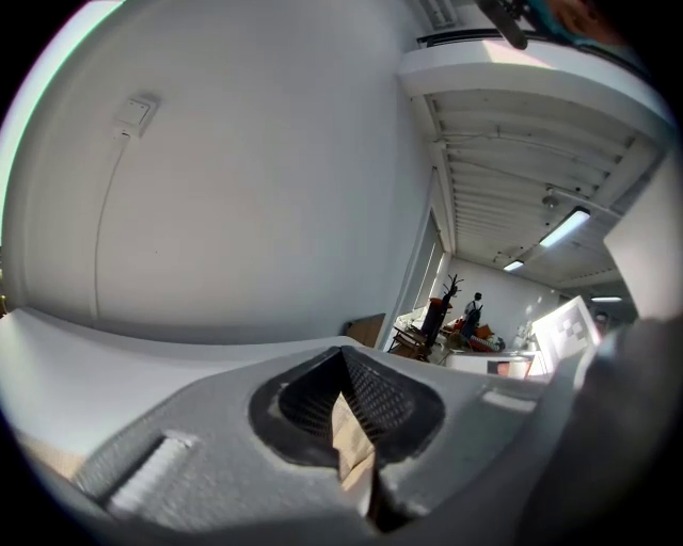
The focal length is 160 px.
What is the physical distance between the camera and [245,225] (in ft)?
1.397

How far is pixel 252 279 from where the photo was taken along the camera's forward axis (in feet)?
1.570

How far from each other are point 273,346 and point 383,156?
1076 millimetres

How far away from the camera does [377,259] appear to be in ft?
3.467

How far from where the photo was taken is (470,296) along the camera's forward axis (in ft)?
14.152

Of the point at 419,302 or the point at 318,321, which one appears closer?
the point at 318,321

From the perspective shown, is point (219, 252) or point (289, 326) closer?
point (219, 252)

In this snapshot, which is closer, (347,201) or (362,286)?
(347,201)

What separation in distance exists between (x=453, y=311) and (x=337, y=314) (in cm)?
522.2

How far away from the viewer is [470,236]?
3343 mm

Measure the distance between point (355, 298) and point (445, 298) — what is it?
2776 millimetres

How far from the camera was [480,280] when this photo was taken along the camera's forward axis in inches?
166.99

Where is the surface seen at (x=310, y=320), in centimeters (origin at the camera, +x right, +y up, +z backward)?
(-14.5, -24.0, -72.7)

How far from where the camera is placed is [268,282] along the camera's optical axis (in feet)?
1.716

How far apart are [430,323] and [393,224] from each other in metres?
2.883

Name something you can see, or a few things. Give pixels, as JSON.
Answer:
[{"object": "tan cloth", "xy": [349, 442]}]

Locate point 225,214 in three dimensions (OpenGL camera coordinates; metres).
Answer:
(-0.316, 0.150, -0.376)

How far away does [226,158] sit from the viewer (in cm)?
32.7
